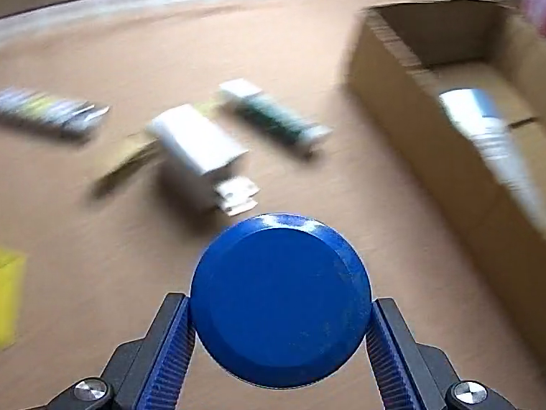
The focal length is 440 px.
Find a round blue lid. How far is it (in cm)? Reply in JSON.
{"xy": [279, 293], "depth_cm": 11.4}
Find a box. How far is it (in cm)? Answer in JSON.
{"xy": [491, 229], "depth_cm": 22.7}
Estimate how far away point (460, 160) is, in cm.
23.5
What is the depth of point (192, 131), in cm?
22.7
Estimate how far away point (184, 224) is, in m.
0.232
